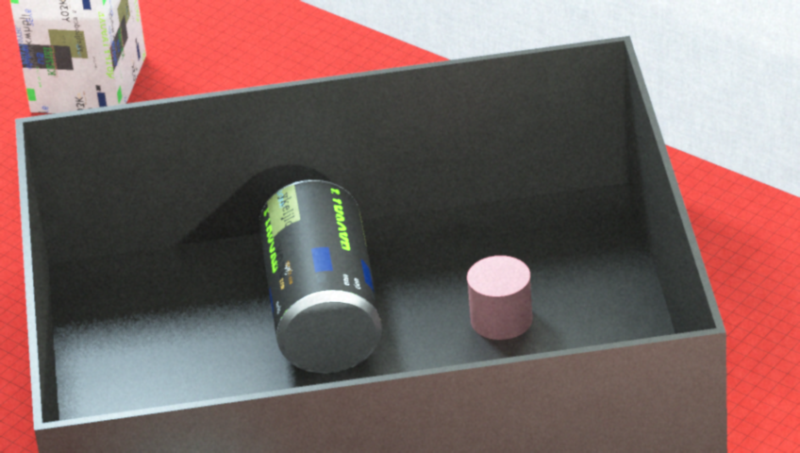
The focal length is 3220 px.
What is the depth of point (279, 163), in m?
2.110
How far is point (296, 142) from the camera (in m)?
2.101
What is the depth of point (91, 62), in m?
2.234
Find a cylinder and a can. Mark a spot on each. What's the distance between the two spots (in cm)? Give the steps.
Cylinder: at (500, 297), depth ≈ 202.1 cm
Can: at (319, 276), depth ≈ 200.1 cm
Gap in the image plane ≈ 11.4 cm
Depth gap = 202.1 − 200.1 = 2.0 cm
Straight-line distance = √(gap in the image plane² + depth gap²) = √(11.4² + 2.0²) = 11.6 cm
